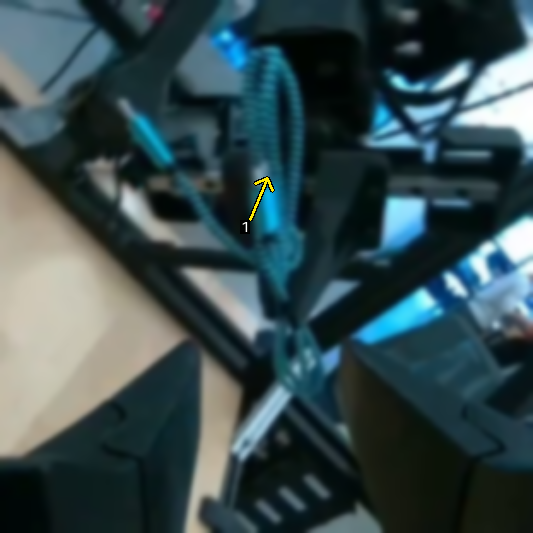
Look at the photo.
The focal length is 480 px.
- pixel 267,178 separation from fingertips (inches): 2.7
